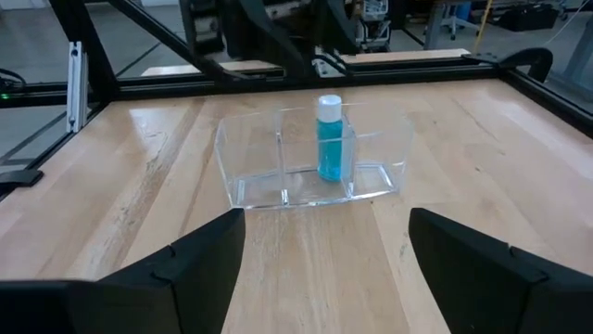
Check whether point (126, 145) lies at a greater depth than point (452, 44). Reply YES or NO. NO
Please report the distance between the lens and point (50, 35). 420.4 cm
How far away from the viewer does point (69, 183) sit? 36.2 cm
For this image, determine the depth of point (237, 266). 9.7 cm
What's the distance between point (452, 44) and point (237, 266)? 372.8 cm
